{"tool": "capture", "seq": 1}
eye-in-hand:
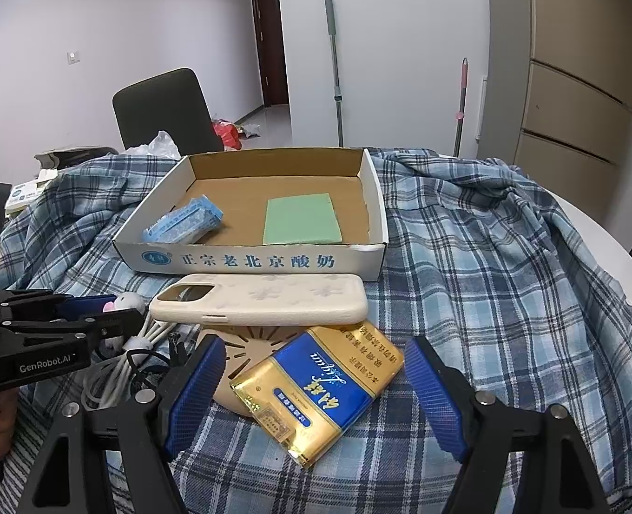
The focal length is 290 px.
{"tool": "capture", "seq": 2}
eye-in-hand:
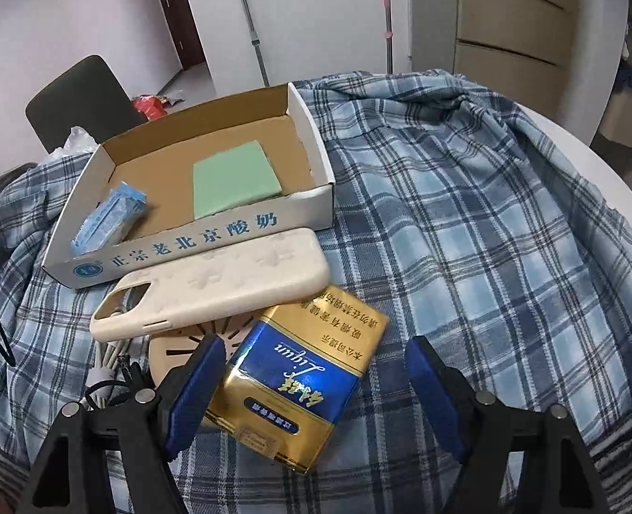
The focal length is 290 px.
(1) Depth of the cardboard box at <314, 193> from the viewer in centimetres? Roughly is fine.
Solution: ~17 cm
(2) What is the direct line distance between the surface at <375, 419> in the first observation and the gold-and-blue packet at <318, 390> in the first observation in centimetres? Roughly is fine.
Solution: ~4 cm
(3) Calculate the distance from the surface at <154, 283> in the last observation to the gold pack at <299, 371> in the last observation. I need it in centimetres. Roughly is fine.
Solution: ~10 cm
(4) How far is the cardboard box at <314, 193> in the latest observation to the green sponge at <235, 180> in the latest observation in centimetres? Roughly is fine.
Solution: ~9 cm
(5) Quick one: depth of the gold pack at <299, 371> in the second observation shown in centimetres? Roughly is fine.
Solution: ~12 cm
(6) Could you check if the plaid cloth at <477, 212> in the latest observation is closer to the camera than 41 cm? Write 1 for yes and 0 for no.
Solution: 1
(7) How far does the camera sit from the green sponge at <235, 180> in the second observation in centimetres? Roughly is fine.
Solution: ~22 cm
